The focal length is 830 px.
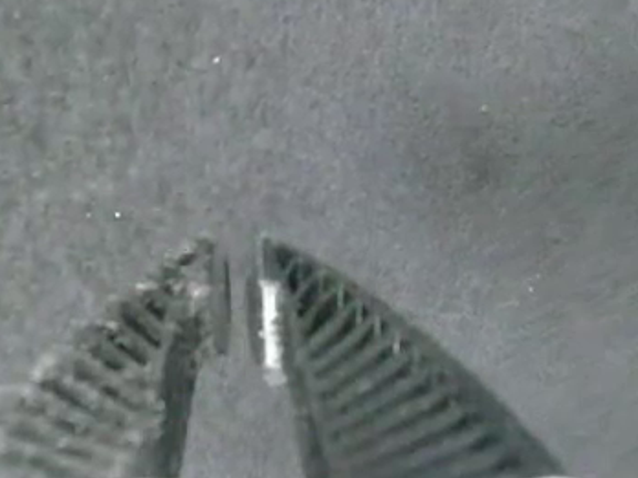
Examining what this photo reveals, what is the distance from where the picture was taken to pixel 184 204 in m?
0.17

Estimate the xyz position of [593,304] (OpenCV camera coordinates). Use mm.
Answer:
(61, 14, 191)

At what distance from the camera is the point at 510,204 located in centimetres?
18.2

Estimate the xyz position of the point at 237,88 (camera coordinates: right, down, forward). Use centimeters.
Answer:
(-1.7, -3.1, 16.8)

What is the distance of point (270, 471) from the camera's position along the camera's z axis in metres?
0.20

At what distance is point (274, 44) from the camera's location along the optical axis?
16.6 centimetres

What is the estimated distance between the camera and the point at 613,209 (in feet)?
0.60

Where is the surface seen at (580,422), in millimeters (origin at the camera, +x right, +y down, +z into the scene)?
(60, 42, 200)

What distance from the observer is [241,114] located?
0.557 feet

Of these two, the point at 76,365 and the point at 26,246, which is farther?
the point at 26,246

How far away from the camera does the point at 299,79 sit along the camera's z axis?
0.17 meters

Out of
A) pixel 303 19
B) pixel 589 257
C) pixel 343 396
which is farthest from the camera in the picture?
pixel 589 257

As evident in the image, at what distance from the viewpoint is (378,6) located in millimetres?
166

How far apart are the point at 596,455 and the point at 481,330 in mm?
43

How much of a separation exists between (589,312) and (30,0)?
137 millimetres

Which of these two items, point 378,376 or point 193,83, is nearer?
point 378,376

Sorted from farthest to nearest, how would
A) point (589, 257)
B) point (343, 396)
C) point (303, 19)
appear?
point (589, 257)
point (303, 19)
point (343, 396)

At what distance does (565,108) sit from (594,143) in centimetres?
1.0

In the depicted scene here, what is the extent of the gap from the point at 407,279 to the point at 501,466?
0.299 ft

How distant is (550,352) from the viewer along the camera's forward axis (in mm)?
194

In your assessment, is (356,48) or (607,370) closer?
(356,48)

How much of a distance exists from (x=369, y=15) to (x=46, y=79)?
0.07 meters

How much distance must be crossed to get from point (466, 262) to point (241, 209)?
5.1cm
